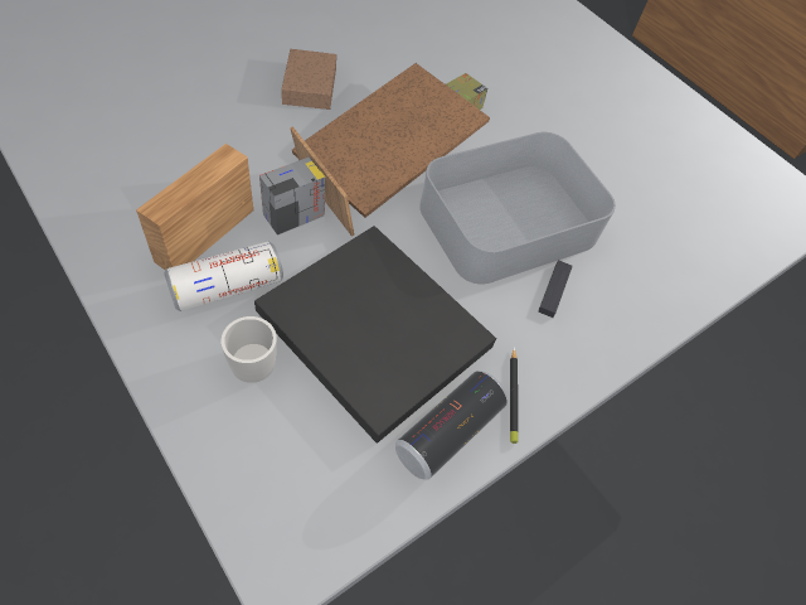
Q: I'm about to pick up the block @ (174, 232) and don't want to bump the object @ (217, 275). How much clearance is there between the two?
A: 0.012 meters
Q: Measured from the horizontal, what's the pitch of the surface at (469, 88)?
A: 0°
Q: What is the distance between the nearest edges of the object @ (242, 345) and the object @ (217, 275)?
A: 0.059 meters
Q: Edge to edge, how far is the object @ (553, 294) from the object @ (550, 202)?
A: 0.006 meters
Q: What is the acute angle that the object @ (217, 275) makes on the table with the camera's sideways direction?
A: 25°
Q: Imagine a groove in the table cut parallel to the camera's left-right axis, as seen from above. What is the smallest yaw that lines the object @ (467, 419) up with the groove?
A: 44°
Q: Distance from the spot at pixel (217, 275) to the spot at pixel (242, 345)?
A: 0.089 meters
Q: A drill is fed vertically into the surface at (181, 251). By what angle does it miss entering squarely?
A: 90°
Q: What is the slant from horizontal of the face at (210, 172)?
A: 0°
